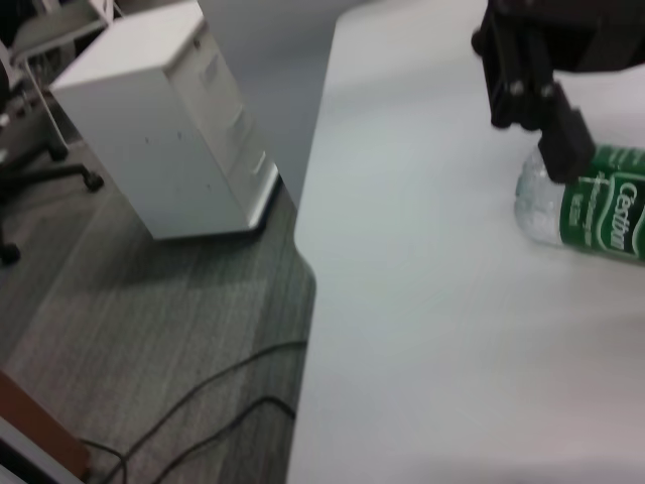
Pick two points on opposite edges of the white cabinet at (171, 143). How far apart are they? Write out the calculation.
Actual size ~ 63.2 cm
Opposite edges: (113, 24), (215, 234)
Apparent size = sqrt((215 - 113)**2 + (234 - 24)**2) = 233 px
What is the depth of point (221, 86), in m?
1.579
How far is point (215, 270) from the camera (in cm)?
172.1
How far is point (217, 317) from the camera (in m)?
1.583
